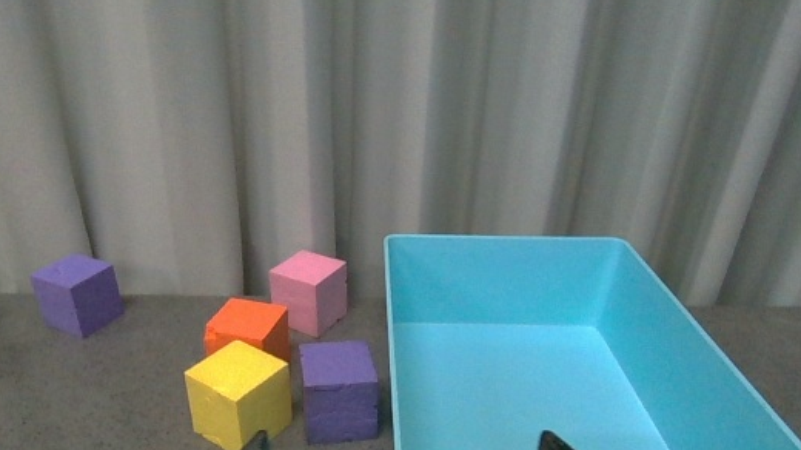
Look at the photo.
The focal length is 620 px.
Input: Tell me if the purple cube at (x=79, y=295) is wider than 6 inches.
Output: No
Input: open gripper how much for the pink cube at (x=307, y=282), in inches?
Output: 3.1 inches
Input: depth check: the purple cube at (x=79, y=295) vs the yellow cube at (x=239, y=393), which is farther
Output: The purple cube
